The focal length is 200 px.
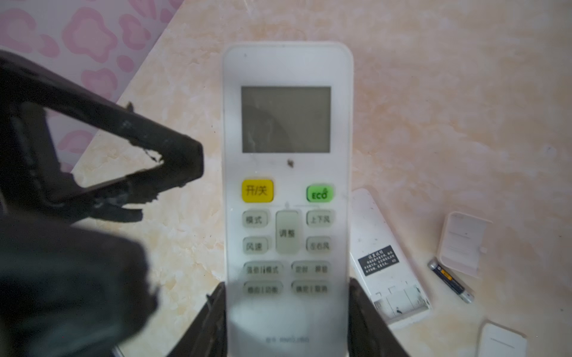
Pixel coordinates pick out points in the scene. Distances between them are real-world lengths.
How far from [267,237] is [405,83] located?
11.16 inches

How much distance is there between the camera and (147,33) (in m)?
0.480

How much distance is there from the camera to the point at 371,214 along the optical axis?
0.732 feet

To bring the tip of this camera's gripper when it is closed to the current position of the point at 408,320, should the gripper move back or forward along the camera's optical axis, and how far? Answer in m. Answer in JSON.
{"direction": "forward", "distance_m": 0.101}

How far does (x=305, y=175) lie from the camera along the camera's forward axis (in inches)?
3.20

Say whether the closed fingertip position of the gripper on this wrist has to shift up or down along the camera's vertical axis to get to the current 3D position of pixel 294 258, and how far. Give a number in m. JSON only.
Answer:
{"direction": "up", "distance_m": 0.019}

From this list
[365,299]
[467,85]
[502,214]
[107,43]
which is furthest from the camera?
[107,43]

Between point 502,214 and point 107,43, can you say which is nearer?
point 502,214

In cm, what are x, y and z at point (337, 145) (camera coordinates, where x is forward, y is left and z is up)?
(8.1, -2.2, 1.3)

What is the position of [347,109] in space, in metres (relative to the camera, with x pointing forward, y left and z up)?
(0.080, -0.025, 0.026)

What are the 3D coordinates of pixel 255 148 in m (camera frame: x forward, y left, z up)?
(0.081, 0.011, 0.012)

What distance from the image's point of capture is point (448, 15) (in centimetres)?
26.9

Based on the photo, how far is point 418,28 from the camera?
10.89 inches

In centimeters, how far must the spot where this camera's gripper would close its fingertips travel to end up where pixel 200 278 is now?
23.4

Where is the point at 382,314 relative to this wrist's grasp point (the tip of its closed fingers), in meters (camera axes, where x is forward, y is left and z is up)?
(0.112, -0.103, -0.081)

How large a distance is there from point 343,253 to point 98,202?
105 millimetres

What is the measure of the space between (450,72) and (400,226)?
0.638 feet

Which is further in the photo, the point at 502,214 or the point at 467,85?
the point at 467,85

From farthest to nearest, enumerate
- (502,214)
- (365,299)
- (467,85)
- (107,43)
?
(107,43) → (467,85) → (502,214) → (365,299)

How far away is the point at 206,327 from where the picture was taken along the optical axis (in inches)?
2.70

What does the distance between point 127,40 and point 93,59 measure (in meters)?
0.082

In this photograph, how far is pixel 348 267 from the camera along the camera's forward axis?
8.4 centimetres

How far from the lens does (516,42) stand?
0.783 feet

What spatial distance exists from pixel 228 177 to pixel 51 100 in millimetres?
63

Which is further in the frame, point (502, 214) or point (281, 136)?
point (502, 214)

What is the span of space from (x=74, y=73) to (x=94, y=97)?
0.528 m

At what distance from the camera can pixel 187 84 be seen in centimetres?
37.5
